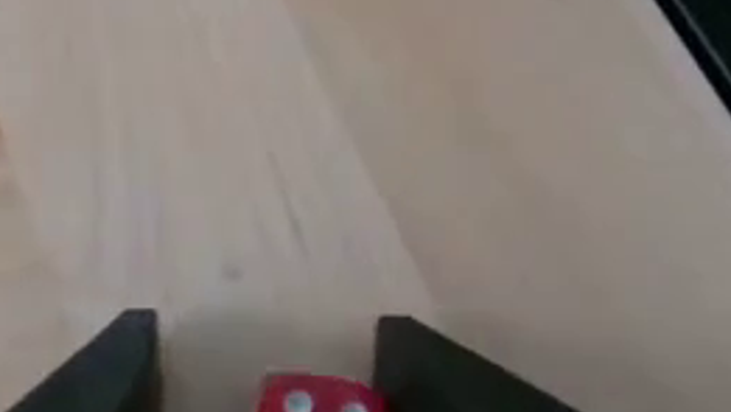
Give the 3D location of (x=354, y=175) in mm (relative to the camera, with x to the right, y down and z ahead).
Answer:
(-2, -4, 127)

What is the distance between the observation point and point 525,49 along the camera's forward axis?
0.455 feet

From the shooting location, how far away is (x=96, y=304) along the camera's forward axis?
0.371 ft

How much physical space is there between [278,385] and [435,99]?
0.163ft

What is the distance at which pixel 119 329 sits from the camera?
99 millimetres

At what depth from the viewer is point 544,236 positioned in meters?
0.130

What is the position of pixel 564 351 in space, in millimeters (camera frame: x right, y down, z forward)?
(25, 19, 125)

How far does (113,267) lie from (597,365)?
0.210ft

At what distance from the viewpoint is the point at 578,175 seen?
0.134 m

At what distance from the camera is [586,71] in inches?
5.49

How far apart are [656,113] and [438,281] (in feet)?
0.137

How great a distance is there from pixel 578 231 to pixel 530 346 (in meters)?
0.018

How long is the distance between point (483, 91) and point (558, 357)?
3.8 cm

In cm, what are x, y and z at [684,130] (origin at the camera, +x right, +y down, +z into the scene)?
(4.4, -1.1, 13.9)

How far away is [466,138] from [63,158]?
0.056 m

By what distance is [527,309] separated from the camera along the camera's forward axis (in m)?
0.126

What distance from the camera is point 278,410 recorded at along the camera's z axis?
101 mm

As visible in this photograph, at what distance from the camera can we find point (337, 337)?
0.118 m
